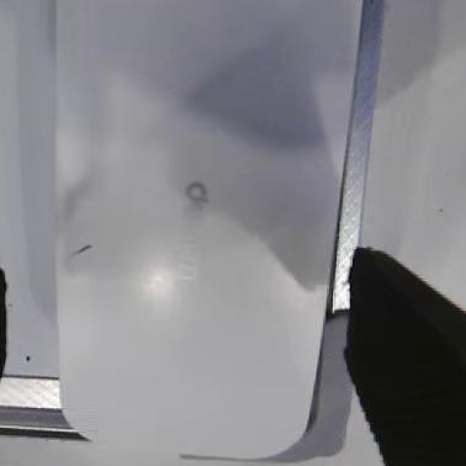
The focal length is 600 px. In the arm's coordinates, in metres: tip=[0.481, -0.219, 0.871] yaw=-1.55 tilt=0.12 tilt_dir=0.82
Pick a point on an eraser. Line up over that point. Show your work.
Eraser: at (201, 174)
Going straight down, the gripper lands at: (177, 253)
Gap right in the image ≈ 0.004 m
Gap up in the image ≈ 0.018 m
Image right, in the arm's axes = (cos(yaw), sin(yaw)) = (cos(-1.55), sin(-1.55)) = (0.021, -1.000)
Image up, in the arm's axes = (-sin(yaw), cos(yaw)) = (1.000, 0.021)
Move = gap right × image right + gap up × image up = 0.004 × (0.021, -1.000) + 0.018 × (1.000, 0.021) = (0.018, -0.004) m
Goal = tip + move = (0.481, -0.219) + (0.018, -0.004) = (0.499, -0.223) m
Distance to move = √(0.018² + (-0.004)²) = 0.018 m
Already lined up (within 0.02 m)? 0.018 < 0.02, so yes
